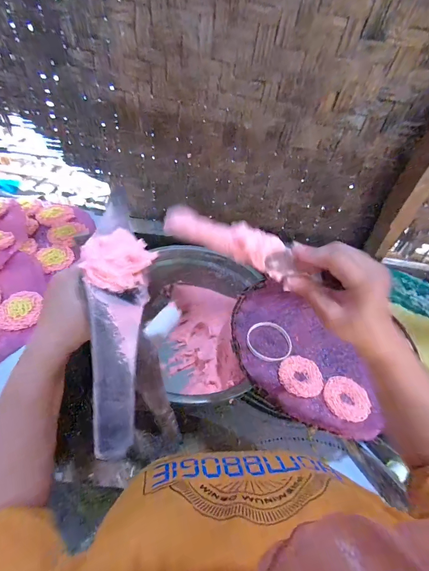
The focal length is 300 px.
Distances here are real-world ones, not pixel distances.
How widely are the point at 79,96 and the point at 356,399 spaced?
93.9 cm

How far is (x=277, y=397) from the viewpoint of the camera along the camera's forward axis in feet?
1.729

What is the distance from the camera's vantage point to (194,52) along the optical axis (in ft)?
2.118

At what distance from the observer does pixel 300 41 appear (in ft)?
2.015

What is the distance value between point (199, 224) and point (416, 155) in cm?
73.1

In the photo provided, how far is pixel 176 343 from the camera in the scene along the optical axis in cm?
78.1

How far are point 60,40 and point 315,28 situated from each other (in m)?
0.559

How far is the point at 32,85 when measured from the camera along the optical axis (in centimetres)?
74.8

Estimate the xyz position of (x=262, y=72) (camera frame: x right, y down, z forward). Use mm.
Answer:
(106, -471, 661)

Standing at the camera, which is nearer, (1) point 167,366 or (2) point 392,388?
(2) point 392,388

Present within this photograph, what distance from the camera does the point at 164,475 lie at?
1.017 feet

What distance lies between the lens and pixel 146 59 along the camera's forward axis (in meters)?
0.675

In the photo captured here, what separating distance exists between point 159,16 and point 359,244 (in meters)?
0.773

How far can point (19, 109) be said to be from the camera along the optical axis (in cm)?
79.6

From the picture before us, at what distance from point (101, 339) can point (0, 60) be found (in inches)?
35.02

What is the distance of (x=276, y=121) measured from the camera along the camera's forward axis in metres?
0.732

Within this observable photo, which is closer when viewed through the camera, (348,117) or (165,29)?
(165,29)

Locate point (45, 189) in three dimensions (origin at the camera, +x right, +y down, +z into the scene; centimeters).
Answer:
(-59.5, -33.9, 102.4)

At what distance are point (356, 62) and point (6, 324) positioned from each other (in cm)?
85.1

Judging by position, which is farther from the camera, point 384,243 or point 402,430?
point 384,243

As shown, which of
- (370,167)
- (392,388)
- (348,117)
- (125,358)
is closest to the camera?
(125,358)

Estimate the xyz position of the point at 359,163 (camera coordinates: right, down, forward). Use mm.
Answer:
(380, -320, 788)

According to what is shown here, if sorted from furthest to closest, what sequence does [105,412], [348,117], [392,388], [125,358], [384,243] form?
[384,243]
[348,117]
[392,388]
[125,358]
[105,412]
